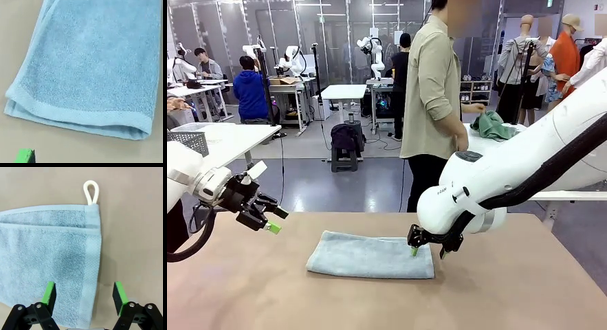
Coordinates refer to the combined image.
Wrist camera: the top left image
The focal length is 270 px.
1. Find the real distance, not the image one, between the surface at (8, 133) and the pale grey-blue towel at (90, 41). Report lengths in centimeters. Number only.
16.0
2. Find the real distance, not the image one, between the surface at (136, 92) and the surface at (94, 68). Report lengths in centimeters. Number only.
5.9
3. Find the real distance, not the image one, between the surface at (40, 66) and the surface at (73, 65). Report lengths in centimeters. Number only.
4.1
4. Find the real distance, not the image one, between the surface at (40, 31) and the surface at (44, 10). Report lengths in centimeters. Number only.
4.2
